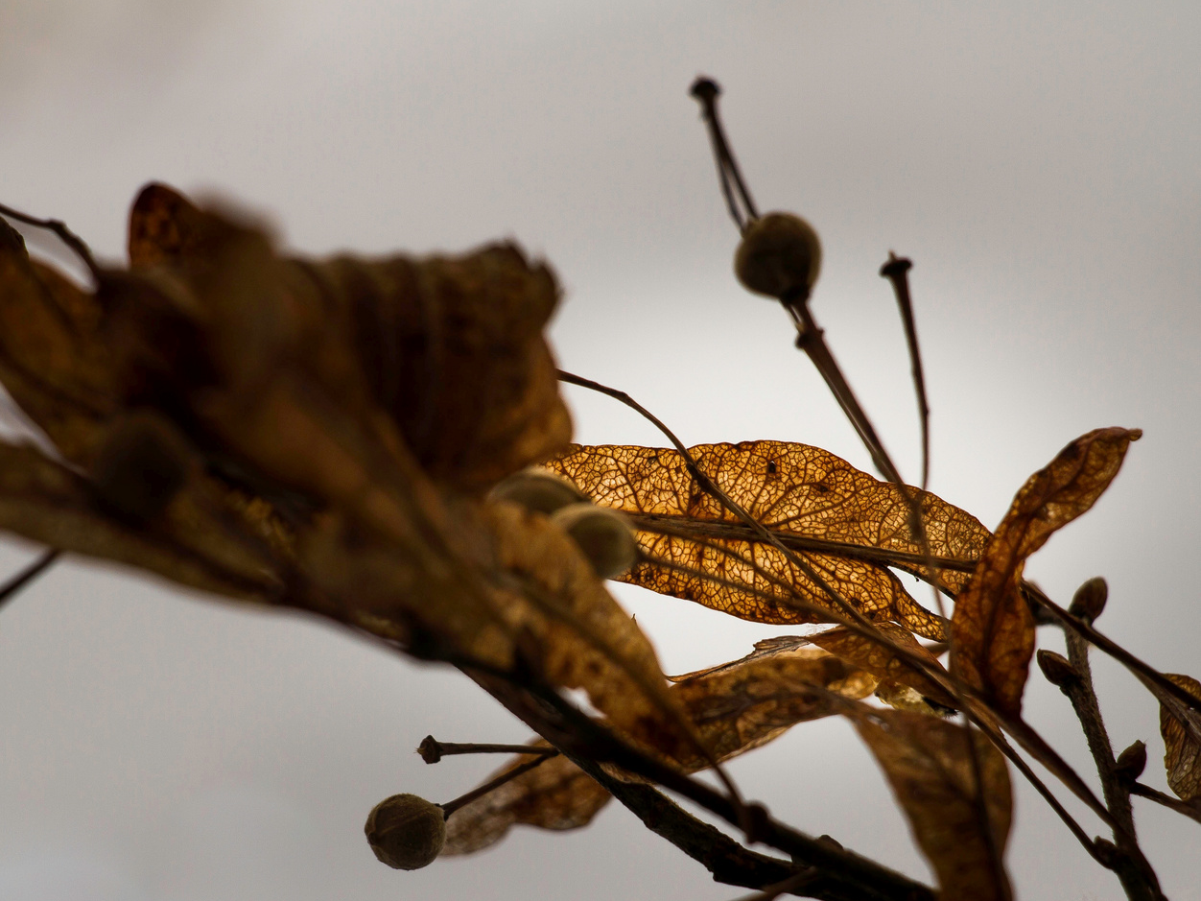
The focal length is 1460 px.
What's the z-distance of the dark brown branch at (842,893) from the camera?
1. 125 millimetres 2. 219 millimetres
1
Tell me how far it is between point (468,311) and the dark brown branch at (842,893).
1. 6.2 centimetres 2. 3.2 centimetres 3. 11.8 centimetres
1
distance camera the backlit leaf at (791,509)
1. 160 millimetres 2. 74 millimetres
1
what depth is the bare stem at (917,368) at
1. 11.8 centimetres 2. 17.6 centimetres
1
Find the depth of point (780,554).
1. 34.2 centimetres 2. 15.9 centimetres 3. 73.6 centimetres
2
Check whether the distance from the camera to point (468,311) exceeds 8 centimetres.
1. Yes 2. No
1
